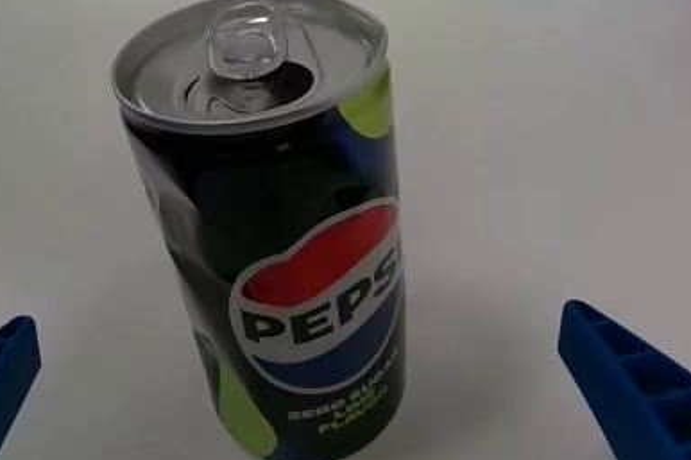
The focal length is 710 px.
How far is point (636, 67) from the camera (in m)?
0.30
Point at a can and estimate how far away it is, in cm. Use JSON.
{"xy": [267, 158], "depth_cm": 11.7}
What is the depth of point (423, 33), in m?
0.35
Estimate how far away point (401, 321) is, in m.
0.17
